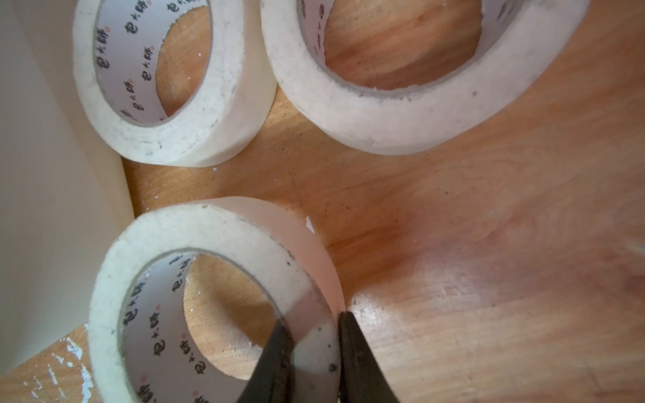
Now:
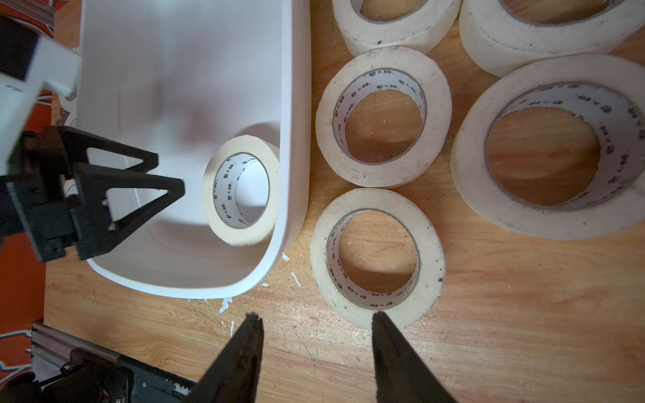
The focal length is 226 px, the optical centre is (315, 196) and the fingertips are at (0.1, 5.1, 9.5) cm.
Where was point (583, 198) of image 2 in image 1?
[470, 60]
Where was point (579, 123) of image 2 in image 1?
out of view
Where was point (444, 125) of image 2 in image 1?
[237, 10]
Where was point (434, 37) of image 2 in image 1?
out of view
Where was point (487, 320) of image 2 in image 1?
[403, 299]
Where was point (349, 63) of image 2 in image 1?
out of view
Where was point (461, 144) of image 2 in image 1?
[267, 32]
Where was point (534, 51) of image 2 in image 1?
out of view
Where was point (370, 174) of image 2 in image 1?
[166, 140]
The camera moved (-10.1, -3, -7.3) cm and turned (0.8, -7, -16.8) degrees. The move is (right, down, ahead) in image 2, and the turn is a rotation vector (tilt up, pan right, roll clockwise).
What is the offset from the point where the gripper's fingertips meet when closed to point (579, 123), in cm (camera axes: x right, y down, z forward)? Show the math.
In image 1: out of view, so can't triangulate
Estimated depth ≈ 17.4 cm
Right of the camera ≈ 20.4 cm
Down from the camera ≈ -5.2 cm
From the fingertips = (right, down, depth) - fingertips = (20.4, -5.2, 17.4) - (0.1, 5.1, 9.5) = (20.3, -10.3, 7.9) cm
Would the fingertips close on that exact spot? no
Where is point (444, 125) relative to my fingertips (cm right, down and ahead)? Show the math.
In image 1: (237, 10)
Lens distortion: small
Corrected for the turn = (237, 10) rotated by (-0.8, 7, 16.8) degrees = (321, 9)
Parallax in x = 321 - 444 = -123 px
Pixels from centre = 321 - 315 = 6 px
Depth = (focal length · move right - pixels from centre · move ahead) / parallax = (226 · (-10.1) - 6 · (-7.3)) / (-123) = (-2282.6 - (-43.8)) / (-123) = -2238.8 / (-123) = 18.2 cm
Right of the camera ≈ 10.4 cm
Down from the camera ≈ -5.4 cm
From the fingertips = (right, down, depth) - fingertips = (10.4, -5.4, 18.2) - (0.1, 5.1, 9.5) = (10.3, -10.5, 8.7) cm
Would the fingertips close on that exact spot? no
